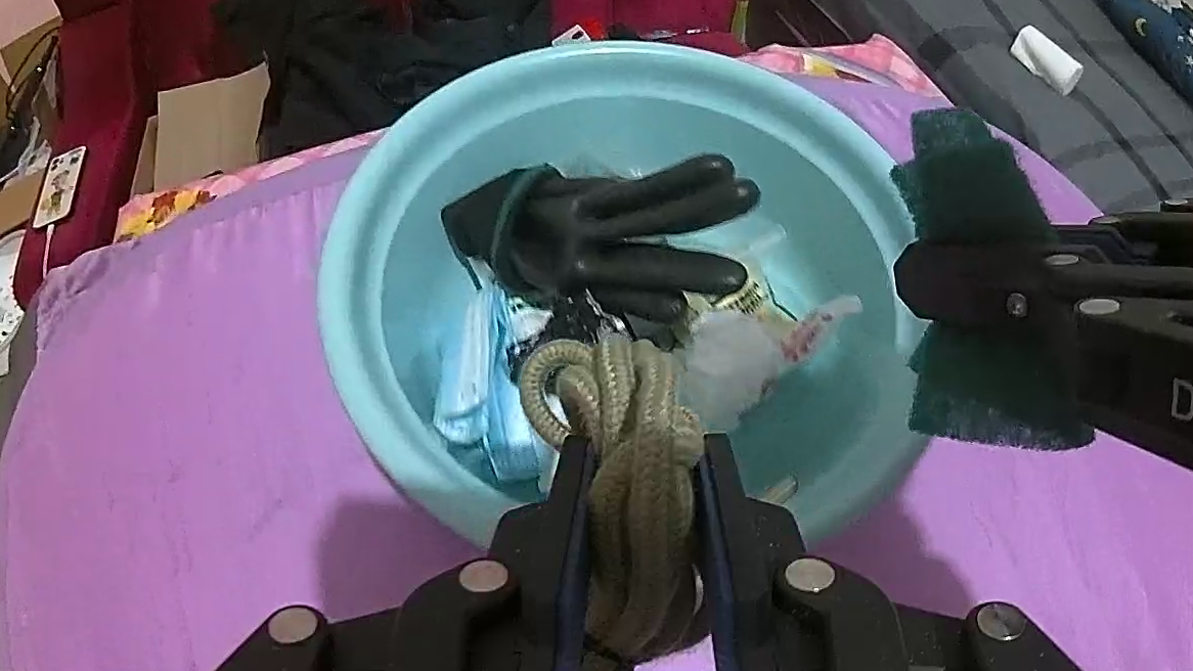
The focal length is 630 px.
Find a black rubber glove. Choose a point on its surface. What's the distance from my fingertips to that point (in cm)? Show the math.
Where the fingertips would meet: pixel (638, 458), depth ≈ 13.1 cm
Black rubber glove: pixel (550, 234), depth ≈ 27.5 cm
Forward = object depth - fingertip depth = 27.5 - 13.1 = 14.4 cm
Right of the fingertips ≈ -3.9 cm
Down from the fingertips ≈ -6.1 cm
Total distance = sqrt(forward^2 + right^2 + down^2) = sqrt(14.4^2 + (-3.9)^2 + (-6.1)^2) = 16.1 cm
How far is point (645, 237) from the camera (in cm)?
27.0
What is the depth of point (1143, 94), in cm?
103.0
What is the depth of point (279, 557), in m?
0.239
